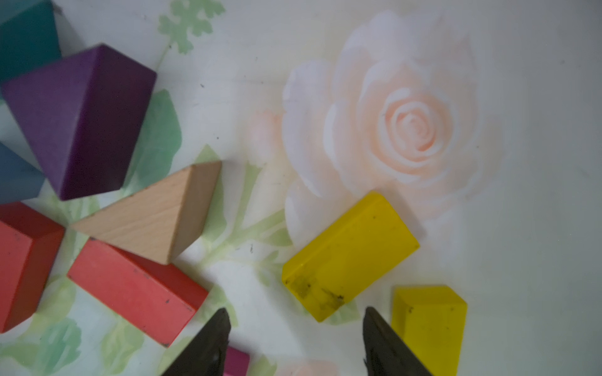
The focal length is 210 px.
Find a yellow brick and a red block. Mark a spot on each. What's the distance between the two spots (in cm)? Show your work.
Yellow brick: pixel (429, 308), depth ≈ 10.3 cm
Red block: pixel (143, 289), depth ≈ 10.5 cm
Difference across the image ≈ 14.2 cm
Depth difference = 10.5 − 10.3 = 0.2 cm
Distance = √(difference across the image² + depth difference²) = √(14.2² + 0.2²) = 14.2 cm
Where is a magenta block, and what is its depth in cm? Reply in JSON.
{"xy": [237, 358], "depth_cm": 12.1}
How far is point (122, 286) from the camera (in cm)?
10.5
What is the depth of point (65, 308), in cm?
12.6
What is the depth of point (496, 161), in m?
0.10
